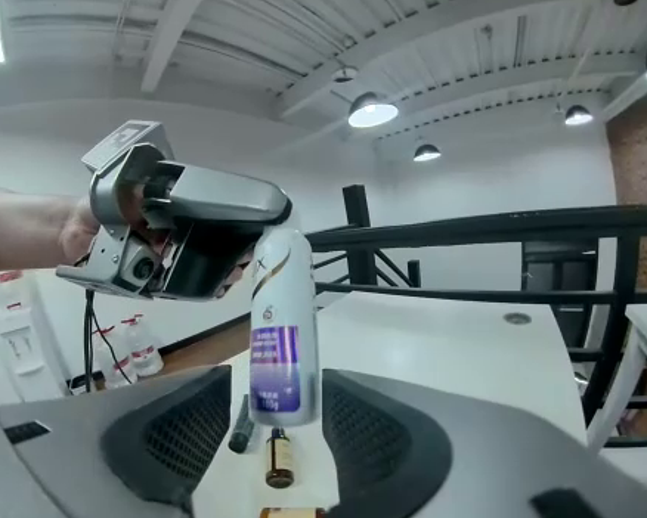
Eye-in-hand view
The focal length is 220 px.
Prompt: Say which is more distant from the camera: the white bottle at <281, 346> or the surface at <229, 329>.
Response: surface at <229, 329>

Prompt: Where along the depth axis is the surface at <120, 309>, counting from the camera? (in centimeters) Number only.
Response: 151.1

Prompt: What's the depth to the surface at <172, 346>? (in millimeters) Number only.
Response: 1888

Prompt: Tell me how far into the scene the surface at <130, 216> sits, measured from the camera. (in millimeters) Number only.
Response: 113

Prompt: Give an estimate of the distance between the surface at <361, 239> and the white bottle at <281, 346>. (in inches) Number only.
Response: 29.3

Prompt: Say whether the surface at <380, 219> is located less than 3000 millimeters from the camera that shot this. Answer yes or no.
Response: No.

